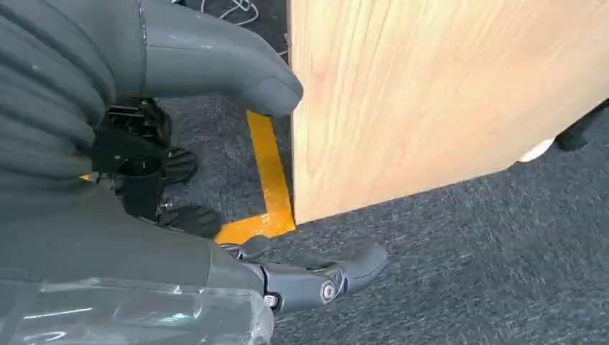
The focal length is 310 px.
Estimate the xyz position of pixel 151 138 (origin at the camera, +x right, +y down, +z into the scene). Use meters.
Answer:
(-0.183, -0.043, 0.369)

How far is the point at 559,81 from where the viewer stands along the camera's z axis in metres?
0.49

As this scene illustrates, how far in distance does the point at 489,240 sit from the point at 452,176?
19.3 cm

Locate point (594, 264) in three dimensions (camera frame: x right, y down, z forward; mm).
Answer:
(738, 230, 786)

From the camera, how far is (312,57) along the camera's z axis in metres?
0.31

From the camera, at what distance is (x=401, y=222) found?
31.74 inches

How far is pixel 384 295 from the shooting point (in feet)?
2.39

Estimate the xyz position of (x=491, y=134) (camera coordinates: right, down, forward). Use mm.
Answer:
(370, -81, 613)

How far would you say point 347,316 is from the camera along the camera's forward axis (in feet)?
2.31

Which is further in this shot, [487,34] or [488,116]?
[488,116]

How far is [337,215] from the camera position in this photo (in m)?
0.81

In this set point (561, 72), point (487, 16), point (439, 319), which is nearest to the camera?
point (487, 16)

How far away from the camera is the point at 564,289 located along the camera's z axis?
0.75 m

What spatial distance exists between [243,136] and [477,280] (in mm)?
719

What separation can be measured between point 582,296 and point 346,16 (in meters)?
0.91

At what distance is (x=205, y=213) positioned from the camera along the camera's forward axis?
780 mm

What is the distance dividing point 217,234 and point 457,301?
599 millimetres

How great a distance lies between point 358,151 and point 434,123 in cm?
13.0

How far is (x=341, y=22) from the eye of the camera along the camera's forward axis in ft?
0.92

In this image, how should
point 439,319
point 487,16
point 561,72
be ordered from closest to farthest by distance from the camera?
point 487,16
point 561,72
point 439,319

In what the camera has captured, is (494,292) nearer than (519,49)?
No

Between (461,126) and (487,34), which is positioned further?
(461,126)

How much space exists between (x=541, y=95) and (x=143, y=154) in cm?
62.2
